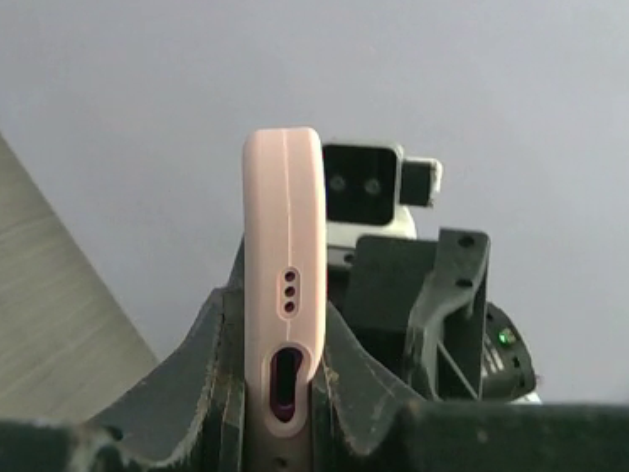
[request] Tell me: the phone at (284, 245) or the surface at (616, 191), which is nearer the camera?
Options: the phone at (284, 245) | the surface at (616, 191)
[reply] the phone at (284, 245)
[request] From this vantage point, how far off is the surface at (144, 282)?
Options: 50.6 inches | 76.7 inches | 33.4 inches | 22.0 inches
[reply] 33.4 inches
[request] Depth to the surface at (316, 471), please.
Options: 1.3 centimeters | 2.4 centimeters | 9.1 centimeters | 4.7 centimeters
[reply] 9.1 centimeters
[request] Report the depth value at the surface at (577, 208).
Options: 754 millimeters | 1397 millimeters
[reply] 754 millimeters
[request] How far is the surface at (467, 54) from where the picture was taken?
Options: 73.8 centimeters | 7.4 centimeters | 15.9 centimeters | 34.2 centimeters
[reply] 73.8 centimeters
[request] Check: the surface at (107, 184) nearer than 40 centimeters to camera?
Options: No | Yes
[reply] No
